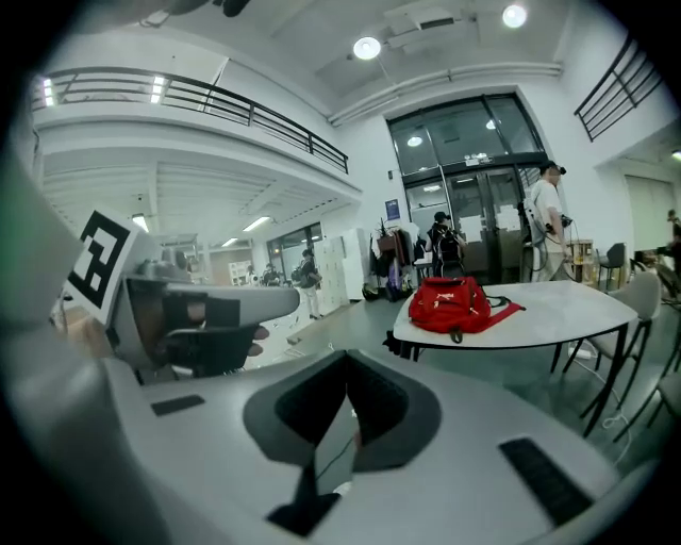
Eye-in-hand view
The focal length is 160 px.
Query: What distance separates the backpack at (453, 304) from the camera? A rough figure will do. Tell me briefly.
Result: From where the picture was taken, the backpack at (453, 304) is about 0.62 m away.
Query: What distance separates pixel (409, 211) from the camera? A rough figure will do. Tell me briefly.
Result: From where the picture was taken, pixel (409, 211) is about 3.43 m away.
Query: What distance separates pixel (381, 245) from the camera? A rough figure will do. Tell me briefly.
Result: From where the picture was taken, pixel (381, 245) is about 3.13 m away.
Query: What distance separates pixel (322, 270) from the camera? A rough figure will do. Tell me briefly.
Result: From where the picture was taken, pixel (322, 270) is about 4.13 m away.
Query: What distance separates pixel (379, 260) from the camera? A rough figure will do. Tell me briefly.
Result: From where the picture was taken, pixel (379, 260) is about 3.24 m away.
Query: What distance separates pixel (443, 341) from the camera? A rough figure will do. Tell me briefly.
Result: From where the picture was taken, pixel (443, 341) is about 0.49 m away.
